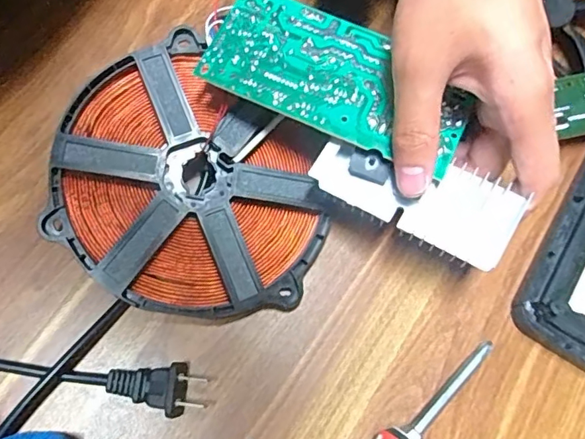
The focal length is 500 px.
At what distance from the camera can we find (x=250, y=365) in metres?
0.277

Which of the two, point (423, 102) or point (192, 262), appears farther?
point (192, 262)

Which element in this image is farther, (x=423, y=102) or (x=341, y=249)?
(x=341, y=249)

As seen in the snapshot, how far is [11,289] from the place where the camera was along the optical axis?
0.885ft

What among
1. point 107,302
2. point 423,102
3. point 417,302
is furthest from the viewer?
point 417,302

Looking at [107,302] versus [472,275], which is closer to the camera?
[107,302]

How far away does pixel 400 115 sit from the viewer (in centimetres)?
25.4

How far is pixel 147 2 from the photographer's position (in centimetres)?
33.9

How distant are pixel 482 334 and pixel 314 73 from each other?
177 millimetres

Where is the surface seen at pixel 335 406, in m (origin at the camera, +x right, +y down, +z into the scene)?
(0.023, 0.103, 0.277)

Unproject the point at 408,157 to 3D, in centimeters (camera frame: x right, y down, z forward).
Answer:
(5.7, -3.0, 25.7)

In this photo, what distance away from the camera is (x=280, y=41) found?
0.950ft

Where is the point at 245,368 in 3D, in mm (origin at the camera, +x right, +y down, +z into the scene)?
(-27, 83, 276)

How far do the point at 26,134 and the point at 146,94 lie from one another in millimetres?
82

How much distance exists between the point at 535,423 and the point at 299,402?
0.131 metres

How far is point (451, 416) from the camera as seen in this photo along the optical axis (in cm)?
28.4

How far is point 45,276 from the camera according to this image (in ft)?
0.899

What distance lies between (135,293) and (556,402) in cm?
24.2

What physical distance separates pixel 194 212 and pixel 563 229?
224 mm

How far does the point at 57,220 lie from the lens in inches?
10.49

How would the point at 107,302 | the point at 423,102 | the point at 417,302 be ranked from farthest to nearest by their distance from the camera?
the point at 417,302
the point at 107,302
the point at 423,102

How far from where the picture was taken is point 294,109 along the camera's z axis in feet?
0.907

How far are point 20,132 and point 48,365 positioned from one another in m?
0.144
